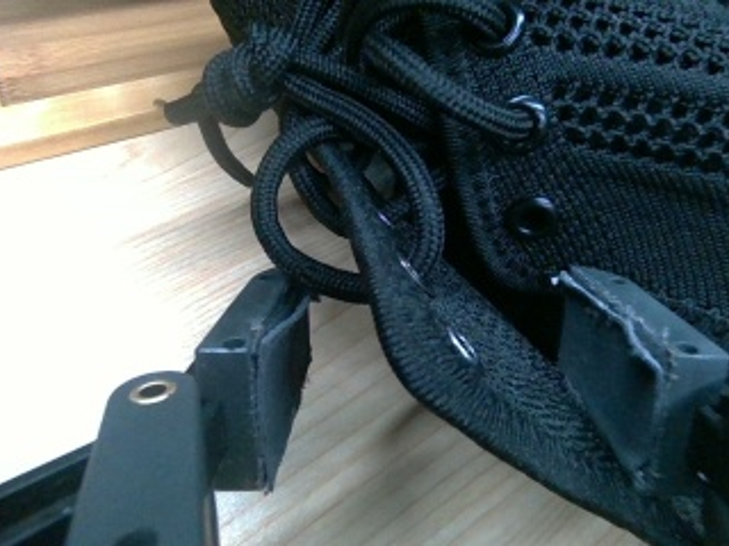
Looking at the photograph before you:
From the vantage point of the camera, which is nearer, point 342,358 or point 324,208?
point 324,208

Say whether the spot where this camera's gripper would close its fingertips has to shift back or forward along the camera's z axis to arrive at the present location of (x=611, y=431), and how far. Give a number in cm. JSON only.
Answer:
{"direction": "back", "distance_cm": 3.2}

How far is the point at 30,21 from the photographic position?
0.722 ft

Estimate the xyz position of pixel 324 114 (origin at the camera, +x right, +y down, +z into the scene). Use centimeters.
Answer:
(-0.8, -3.1, 9.6)

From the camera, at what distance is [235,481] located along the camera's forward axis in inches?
2.97

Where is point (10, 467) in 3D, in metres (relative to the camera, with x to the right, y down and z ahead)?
(-0.089, 0.049, 0.128)

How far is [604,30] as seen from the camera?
10.2cm

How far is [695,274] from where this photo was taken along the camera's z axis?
0.340 feet

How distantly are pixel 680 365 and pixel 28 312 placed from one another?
0.167 metres

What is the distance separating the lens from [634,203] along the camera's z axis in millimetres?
104

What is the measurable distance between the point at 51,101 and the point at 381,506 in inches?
7.21

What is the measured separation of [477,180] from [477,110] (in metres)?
0.015

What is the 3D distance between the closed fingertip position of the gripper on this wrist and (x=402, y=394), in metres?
0.046

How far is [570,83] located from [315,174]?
0.056m

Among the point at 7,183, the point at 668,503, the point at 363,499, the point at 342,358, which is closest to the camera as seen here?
the point at 668,503

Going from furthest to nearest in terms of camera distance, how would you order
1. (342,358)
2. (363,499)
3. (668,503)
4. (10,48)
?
(10,48) → (342,358) → (363,499) → (668,503)

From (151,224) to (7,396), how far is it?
2.61 inches

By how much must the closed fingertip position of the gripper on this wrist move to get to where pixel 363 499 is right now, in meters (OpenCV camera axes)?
(-0.015, 0.053, 0.018)

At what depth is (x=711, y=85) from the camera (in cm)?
9.8

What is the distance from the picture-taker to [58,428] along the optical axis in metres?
0.134

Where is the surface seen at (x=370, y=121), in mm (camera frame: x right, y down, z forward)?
(1, -29, 95)

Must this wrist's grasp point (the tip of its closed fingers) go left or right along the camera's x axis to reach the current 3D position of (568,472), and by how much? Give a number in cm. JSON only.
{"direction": "right", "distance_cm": 1.8}

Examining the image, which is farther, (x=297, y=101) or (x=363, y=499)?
(x=363, y=499)

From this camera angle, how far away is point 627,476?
7.6cm

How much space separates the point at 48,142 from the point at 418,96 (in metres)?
0.149

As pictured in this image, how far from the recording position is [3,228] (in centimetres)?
16.7

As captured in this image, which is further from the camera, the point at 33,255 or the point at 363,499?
the point at 33,255
